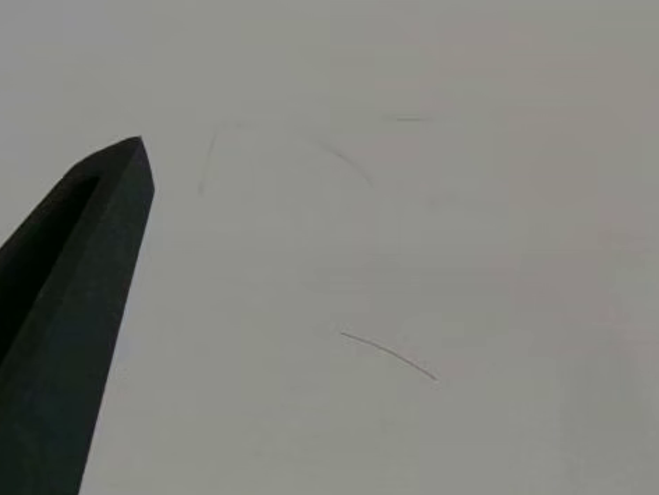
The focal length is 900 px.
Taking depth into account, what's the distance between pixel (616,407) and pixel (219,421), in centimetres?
10.3 centimetres.
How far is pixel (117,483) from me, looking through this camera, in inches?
8.8 inches.
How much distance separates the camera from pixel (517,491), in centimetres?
21.7 centimetres.
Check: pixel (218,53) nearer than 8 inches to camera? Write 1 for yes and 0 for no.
0
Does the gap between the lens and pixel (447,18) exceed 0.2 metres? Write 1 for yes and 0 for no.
1
